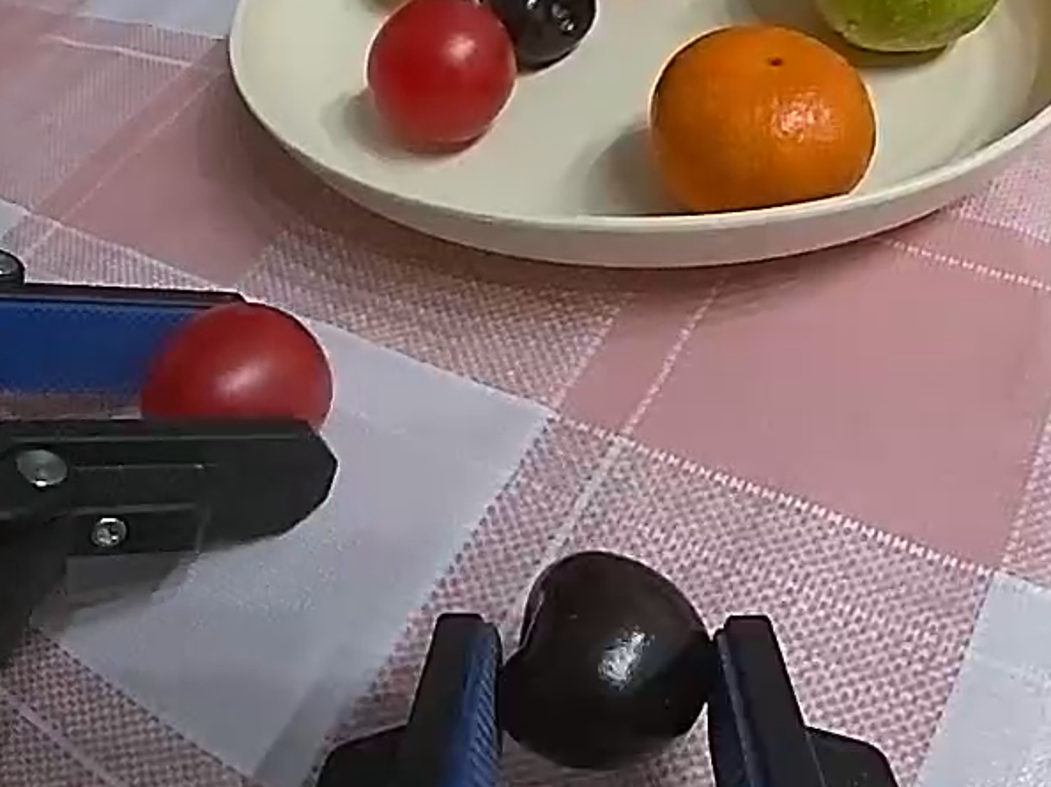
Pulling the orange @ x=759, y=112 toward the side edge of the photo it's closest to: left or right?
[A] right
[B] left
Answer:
[A] right
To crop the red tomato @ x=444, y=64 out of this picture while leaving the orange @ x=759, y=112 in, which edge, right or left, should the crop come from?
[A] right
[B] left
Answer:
[B] left
